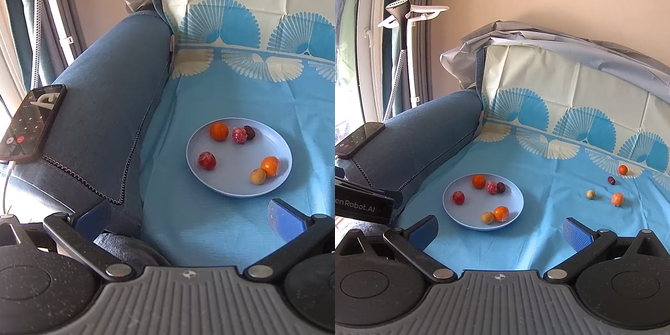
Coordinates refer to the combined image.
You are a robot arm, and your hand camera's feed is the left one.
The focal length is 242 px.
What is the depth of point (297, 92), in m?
0.61
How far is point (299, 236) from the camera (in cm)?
7.9
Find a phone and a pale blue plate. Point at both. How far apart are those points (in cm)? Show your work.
Phone: at (31, 123), depth ≈ 28.9 cm
Pale blue plate: at (239, 190), depth ≈ 40.2 cm
Difference in the image plane ≈ 32.7 cm
Depth difference = 40.2 - 28.9 = 11.3 cm
Straight-line distance = sqrt(difference in the image plane^2 + depth difference^2) = sqrt(32.7^2 + 11.3^2) = 34.6 cm
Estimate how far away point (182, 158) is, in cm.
45.0
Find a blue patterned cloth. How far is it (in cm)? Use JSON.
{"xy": [312, 152], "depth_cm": 45.8}
